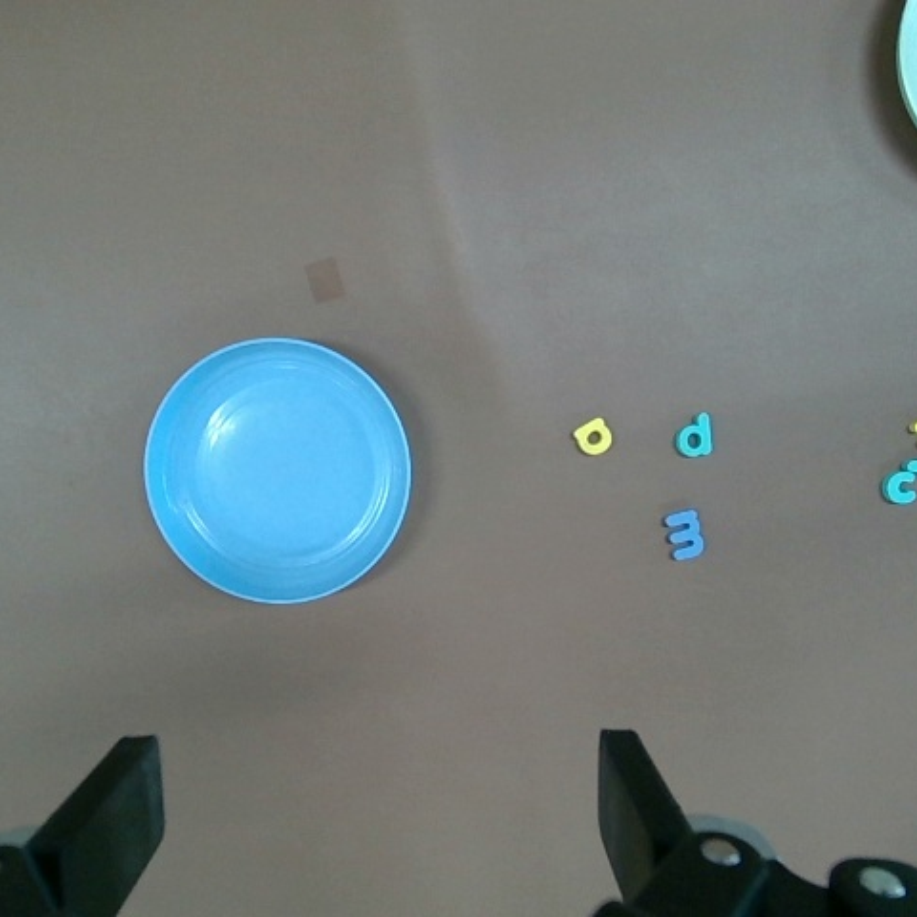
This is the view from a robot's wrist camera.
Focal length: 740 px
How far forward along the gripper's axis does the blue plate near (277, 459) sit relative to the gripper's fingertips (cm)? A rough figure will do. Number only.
41

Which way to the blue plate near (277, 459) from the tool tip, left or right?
left

